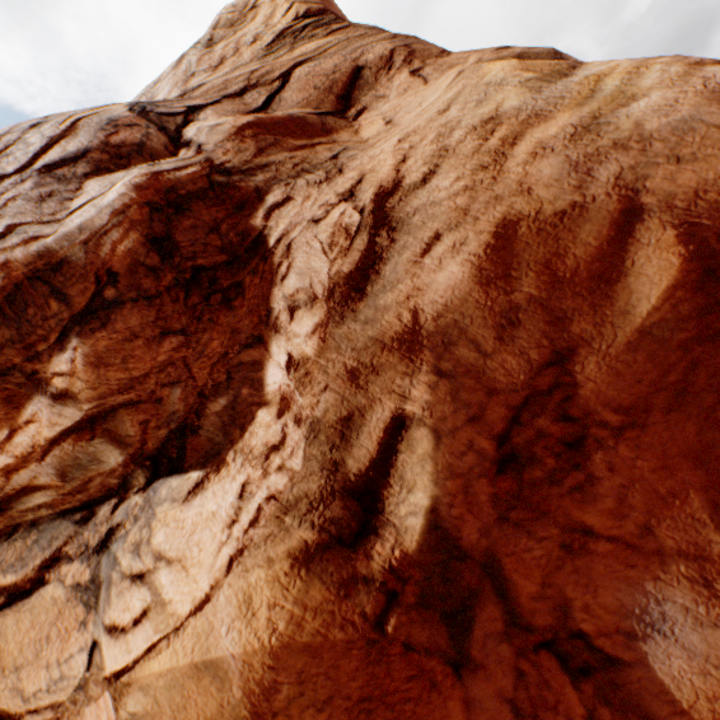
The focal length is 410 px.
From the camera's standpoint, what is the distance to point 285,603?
14.1 feet

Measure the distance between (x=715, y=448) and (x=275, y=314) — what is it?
18.9ft

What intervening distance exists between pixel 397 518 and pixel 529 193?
4.17 m

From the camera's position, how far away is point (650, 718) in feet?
12.5

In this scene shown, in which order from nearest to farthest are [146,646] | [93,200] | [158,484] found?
[146,646], [158,484], [93,200]

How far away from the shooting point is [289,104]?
33.9 feet

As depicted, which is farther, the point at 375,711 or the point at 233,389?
the point at 233,389

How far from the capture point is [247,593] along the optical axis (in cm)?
449

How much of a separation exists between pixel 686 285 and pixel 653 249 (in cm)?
50

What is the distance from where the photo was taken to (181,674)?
419cm

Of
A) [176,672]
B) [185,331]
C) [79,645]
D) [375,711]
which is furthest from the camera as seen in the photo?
[185,331]

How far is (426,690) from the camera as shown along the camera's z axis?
3.99 metres

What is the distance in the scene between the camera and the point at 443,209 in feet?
17.5

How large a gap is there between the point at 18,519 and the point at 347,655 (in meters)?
6.19

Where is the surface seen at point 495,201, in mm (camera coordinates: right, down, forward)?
(1682, -1945, 5035)

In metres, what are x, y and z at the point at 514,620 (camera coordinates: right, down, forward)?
(1.70, 2.86, 4.28)

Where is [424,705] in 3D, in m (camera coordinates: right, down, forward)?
(0.65, 3.49, 3.93)

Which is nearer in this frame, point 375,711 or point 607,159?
point 375,711

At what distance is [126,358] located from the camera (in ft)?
23.3

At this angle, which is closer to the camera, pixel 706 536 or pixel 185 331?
pixel 706 536

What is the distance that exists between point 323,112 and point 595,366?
8738 millimetres

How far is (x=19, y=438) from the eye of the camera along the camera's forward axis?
293 inches

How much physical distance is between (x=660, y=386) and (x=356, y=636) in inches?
164
